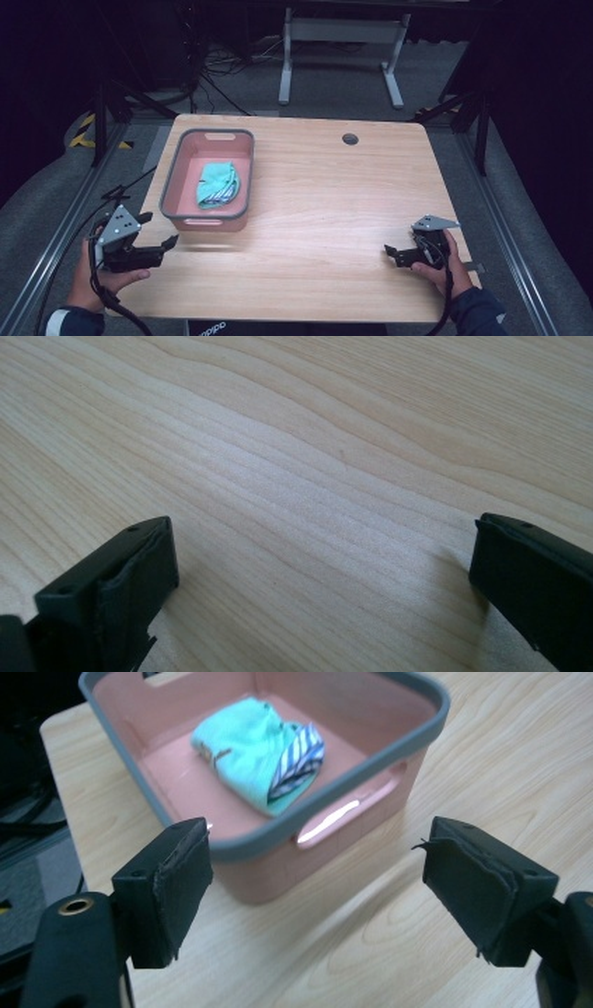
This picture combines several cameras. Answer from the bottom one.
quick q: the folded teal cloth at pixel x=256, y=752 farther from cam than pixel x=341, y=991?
Yes
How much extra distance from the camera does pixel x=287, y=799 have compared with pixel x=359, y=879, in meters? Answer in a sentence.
Pixel x=287, y=799 is farther by 0.035 m.
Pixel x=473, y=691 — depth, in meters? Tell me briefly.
Roughly 0.341 m.
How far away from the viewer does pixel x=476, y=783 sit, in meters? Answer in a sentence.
Pixel x=476, y=783 sits about 0.264 m away.
